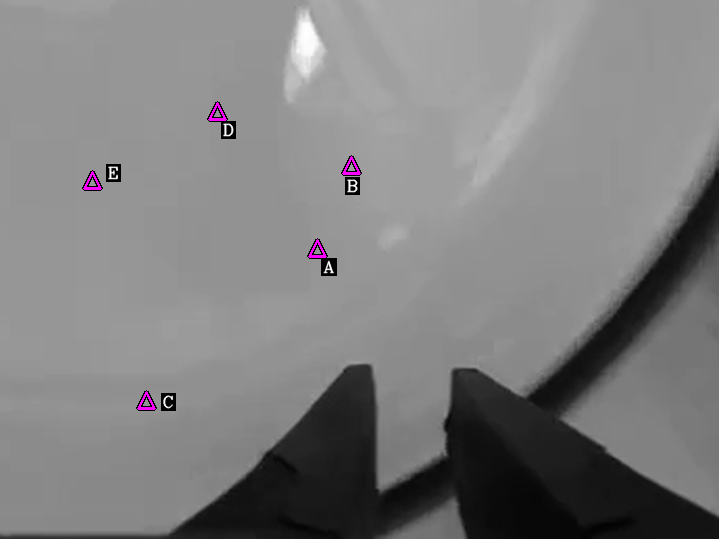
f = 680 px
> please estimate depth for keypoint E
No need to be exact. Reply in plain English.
0.13 m.
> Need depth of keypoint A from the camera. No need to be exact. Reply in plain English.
Its depth is about 0.15 m.
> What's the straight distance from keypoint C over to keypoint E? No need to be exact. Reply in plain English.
approx 0.05 m
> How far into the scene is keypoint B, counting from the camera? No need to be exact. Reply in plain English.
0.14 m from the camera.
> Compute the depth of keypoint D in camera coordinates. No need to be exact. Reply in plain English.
It's 0.13 m away.
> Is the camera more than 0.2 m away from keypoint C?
No
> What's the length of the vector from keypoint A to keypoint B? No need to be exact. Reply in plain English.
Roughly 0.02 m.
